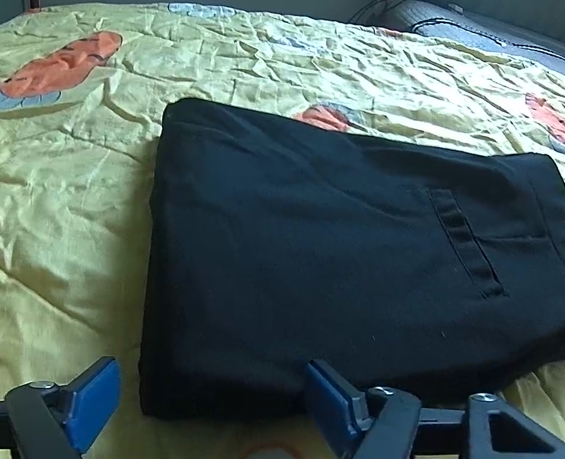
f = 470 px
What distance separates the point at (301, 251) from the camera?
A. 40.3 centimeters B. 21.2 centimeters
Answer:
B.
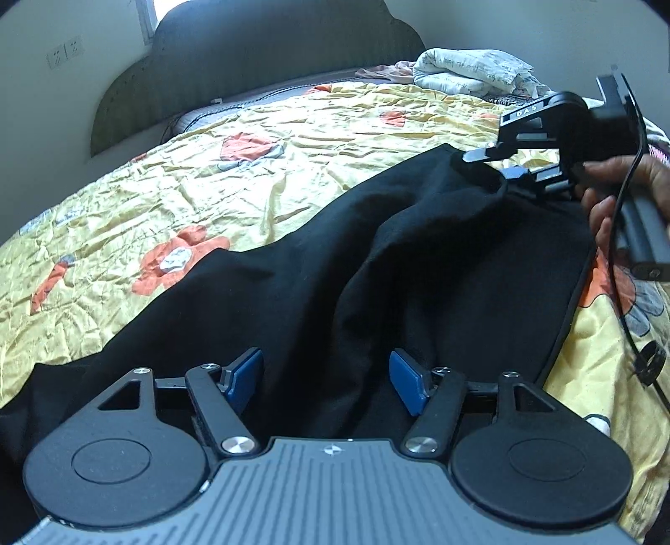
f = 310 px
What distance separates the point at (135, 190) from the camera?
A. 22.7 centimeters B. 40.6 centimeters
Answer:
B.
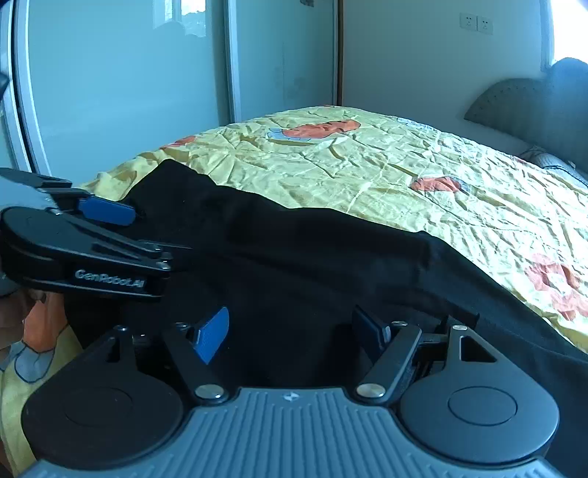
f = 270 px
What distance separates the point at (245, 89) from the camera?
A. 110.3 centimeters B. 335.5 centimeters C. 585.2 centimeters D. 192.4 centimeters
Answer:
A.
